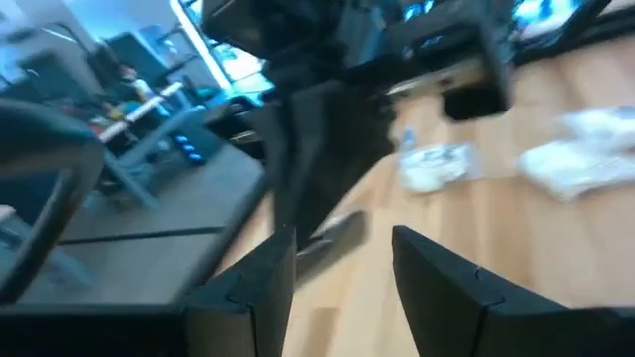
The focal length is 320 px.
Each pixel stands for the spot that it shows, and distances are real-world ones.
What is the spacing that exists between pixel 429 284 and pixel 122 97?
4230mm

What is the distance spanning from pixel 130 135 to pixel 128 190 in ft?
1.973

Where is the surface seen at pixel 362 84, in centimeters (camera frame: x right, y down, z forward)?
(2.0, -4.6, 15.2)

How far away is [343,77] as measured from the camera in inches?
6.17

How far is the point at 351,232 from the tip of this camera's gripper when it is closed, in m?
0.059

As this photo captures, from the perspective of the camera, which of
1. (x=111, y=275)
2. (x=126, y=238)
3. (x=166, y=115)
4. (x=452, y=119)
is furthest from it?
(x=166, y=115)

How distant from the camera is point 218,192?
9.736ft

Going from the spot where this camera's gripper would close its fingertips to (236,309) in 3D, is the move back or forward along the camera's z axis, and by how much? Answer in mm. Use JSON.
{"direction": "back", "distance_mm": 55}

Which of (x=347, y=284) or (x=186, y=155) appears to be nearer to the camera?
(x=347, y=284)

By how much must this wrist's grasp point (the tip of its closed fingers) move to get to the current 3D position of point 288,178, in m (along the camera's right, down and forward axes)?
(-0.026, -0.021, 0.051)

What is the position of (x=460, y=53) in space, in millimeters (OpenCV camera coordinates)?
(55, -50, 124)

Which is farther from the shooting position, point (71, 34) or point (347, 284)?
point (71, 34)

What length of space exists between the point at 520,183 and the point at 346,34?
0.989 ft

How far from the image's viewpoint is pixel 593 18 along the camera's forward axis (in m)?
0.491

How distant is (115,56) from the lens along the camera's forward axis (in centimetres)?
371.1

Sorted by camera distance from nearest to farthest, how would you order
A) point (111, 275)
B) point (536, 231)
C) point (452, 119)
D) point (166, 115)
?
point (452, 119), point (536, 231), point (111, 275), point (166, 115)

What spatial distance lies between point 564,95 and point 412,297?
50.0 centimetres

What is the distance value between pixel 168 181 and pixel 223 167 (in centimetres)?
89.5

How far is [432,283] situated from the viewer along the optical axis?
77 millimetres

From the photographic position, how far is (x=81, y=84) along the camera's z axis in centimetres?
385.8

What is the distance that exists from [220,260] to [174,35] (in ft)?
15.564

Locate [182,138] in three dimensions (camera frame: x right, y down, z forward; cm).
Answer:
(-155.1, -48.7, 361.5)

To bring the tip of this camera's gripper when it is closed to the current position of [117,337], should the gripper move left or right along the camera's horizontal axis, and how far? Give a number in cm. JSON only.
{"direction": "left", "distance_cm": 3.2}

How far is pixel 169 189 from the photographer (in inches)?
141.66

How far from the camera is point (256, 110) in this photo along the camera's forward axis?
184mm

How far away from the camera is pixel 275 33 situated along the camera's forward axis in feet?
0.519

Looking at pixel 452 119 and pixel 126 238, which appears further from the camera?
pixel 126 238
